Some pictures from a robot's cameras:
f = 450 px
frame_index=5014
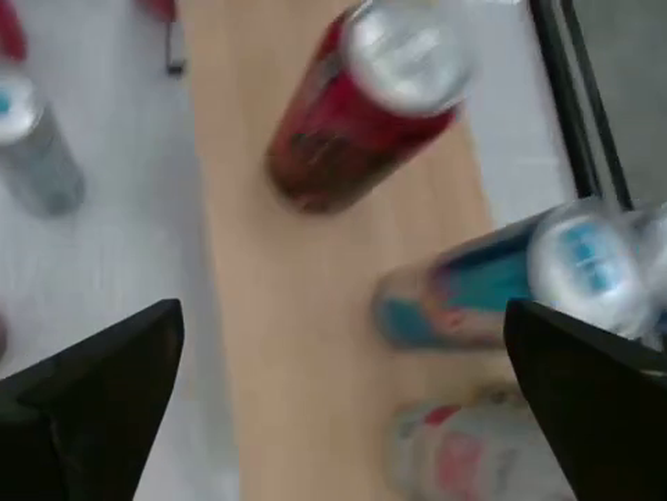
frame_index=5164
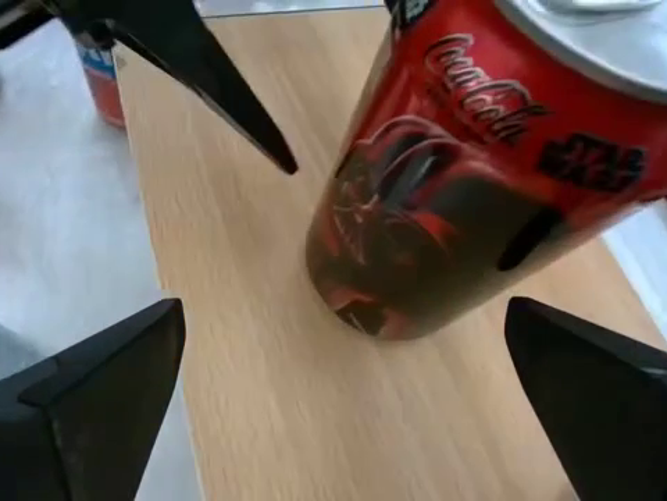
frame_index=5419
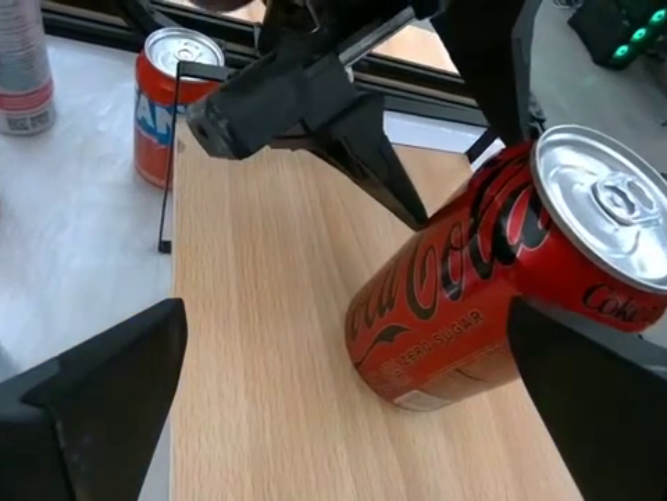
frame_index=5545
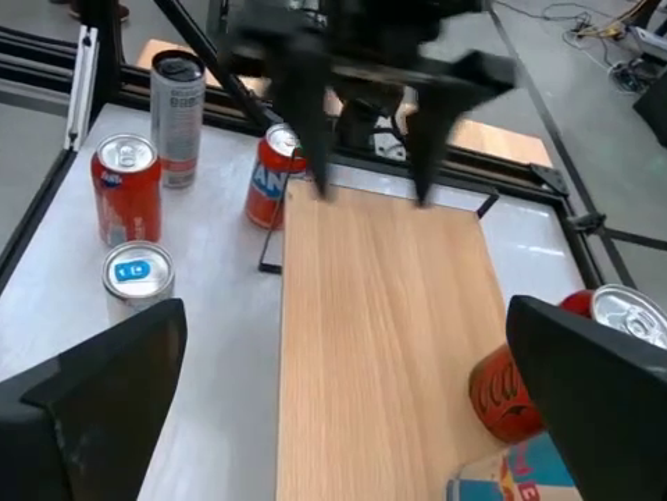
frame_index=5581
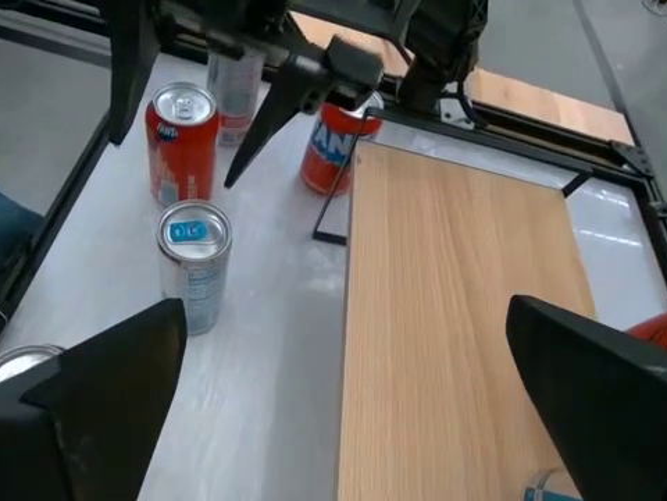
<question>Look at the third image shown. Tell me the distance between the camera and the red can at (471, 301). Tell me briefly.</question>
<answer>Looks like 14.9 cm.</answer>
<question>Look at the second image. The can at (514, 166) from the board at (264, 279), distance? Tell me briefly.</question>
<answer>Approximately 10.2 cm.</answer>
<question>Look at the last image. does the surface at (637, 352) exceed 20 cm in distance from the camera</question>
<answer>no</answer>
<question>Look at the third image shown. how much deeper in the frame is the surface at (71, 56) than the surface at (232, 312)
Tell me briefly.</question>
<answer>The gap is 22.5 cm.</answer>
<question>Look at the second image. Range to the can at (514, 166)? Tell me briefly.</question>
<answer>The camera is 9.2 cm from the can at (514, 166).</answer>
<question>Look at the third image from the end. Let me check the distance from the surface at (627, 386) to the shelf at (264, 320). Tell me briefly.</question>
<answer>Best guess: 14.9 cm.</answer>
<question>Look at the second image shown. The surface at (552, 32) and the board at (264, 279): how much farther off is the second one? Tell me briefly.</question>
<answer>It's 9.0 cm farther away.</answer>
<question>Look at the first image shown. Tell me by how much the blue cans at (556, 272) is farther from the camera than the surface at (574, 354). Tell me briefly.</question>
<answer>My estimate is 7.3 cm.</answer>
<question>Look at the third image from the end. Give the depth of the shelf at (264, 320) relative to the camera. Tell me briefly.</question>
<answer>Depth: 20.2 cm.</answer>
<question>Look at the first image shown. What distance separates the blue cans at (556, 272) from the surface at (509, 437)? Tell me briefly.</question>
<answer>I get 7.6 cm.</answer>
